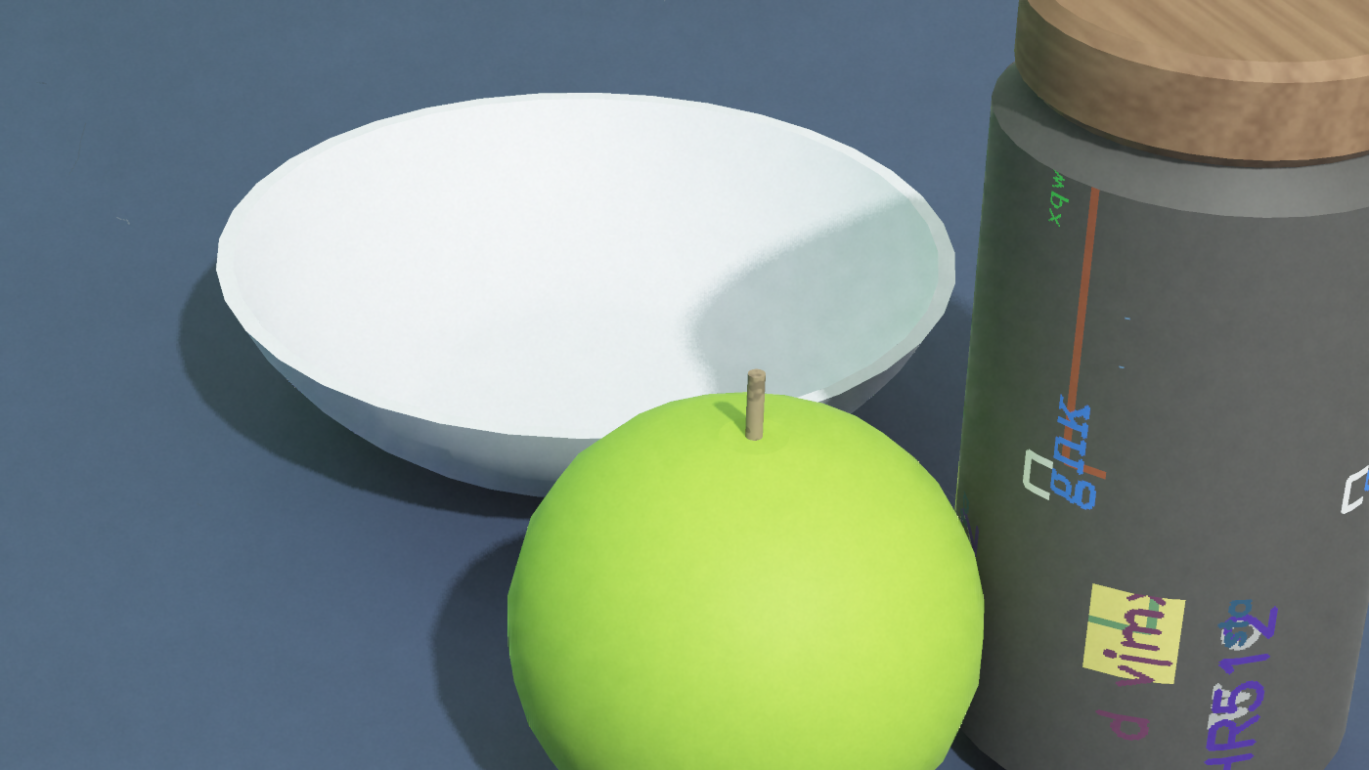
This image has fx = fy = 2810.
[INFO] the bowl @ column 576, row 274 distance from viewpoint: 0.56m
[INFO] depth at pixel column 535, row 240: 0.56m
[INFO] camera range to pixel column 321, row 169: 0.54m
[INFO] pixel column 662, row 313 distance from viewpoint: 0.55m
